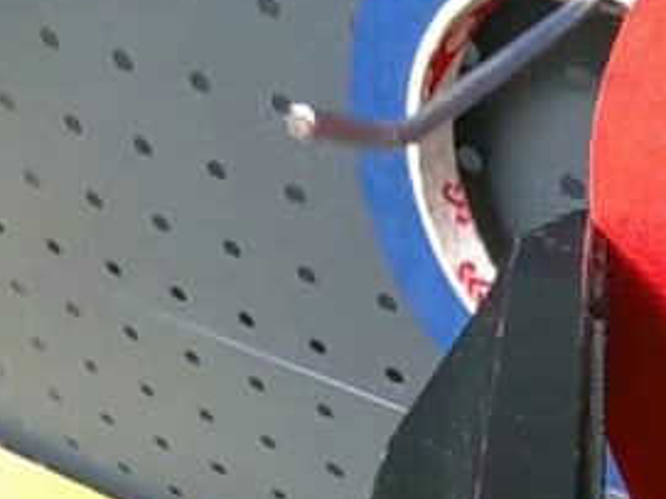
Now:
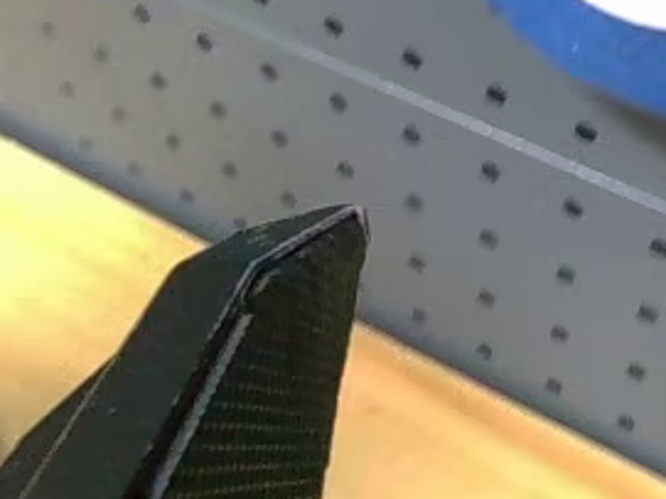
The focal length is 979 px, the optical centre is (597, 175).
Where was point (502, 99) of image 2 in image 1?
hidden
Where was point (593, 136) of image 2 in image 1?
hidden
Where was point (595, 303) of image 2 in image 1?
out of view
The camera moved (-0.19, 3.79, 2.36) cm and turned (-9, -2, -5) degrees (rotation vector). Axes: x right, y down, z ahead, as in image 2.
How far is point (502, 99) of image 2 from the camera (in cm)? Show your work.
Match in image 1: hidden, so can't triangulate
Depth by eye ≈ 24.8 cm
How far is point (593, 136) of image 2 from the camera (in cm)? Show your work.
Match in image 1: hidden, so can't triangulate
Depth by eye ≈ 23.9 cm
